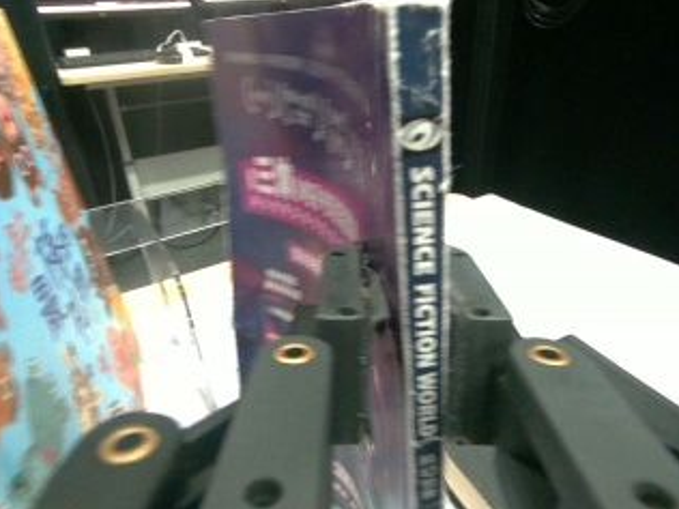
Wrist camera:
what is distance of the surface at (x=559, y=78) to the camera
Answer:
53.5 inches or so.
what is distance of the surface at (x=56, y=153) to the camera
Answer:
12.2 inches or so.
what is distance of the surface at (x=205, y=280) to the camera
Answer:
19.3 inches or so.
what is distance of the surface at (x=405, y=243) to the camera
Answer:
2.7 inches or so.
